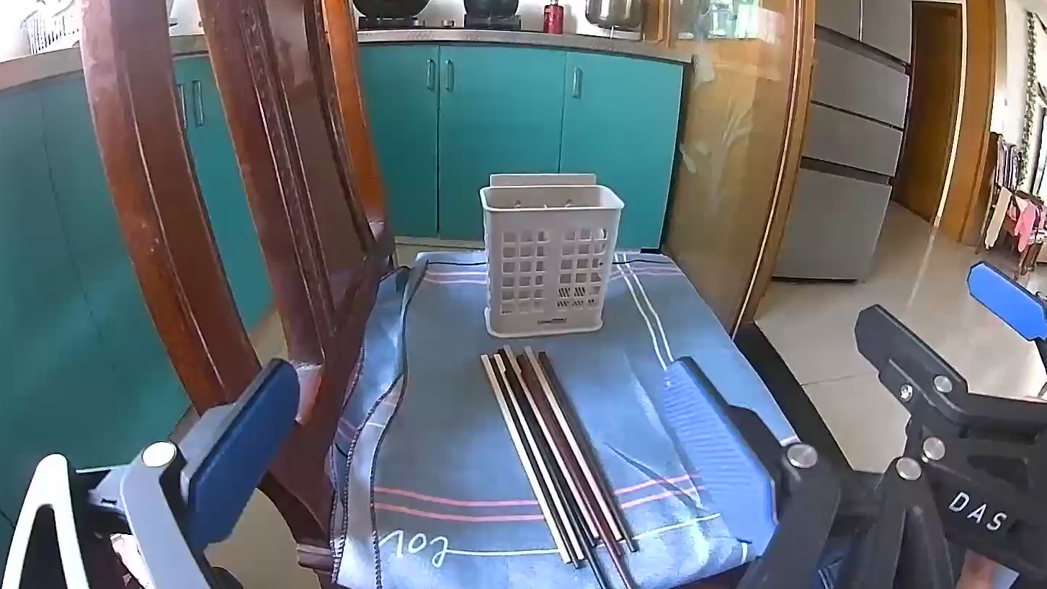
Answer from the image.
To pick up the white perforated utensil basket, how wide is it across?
14 centimetres.
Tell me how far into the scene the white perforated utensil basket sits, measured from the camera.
44 centimetres.
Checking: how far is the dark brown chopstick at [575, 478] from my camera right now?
31 centimetres.
